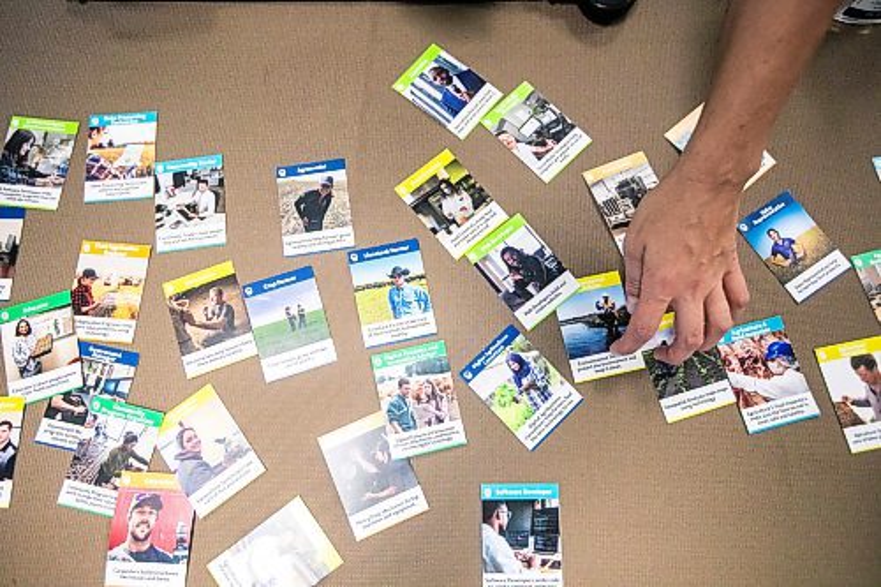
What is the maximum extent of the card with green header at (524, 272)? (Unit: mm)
87
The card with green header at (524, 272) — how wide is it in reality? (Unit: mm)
61
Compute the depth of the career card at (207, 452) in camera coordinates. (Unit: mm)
975
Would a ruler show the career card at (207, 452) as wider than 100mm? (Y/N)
N
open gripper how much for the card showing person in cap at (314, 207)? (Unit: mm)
61
